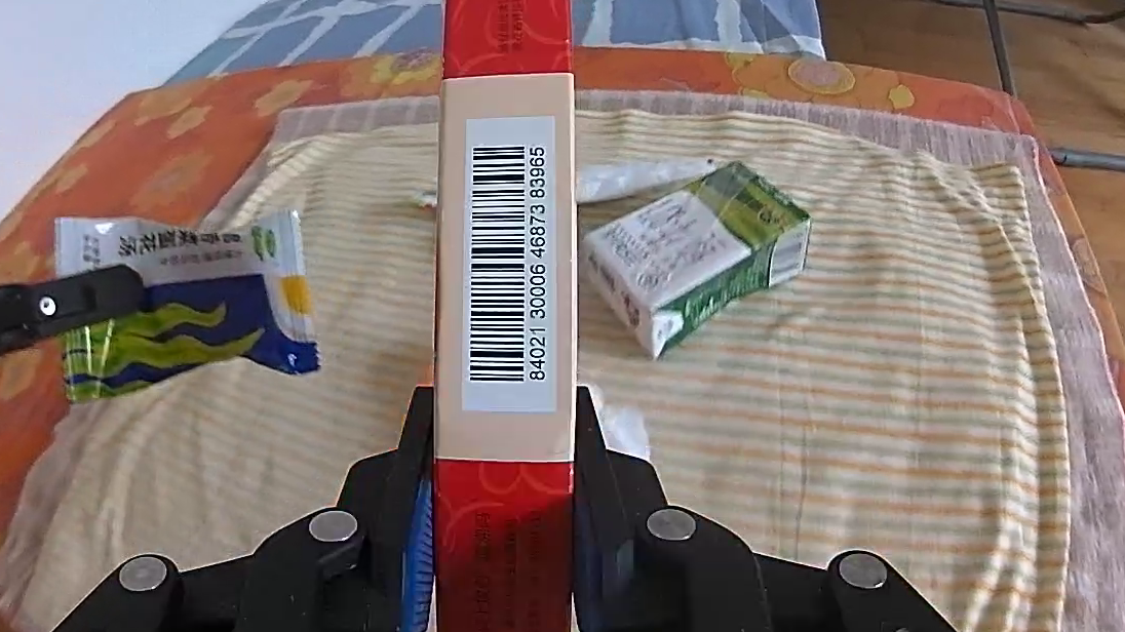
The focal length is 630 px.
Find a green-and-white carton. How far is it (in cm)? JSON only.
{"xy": [722, 239], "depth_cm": 29.9}
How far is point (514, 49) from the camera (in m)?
0.099
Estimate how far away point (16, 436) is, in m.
0.374
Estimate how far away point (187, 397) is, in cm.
35.0
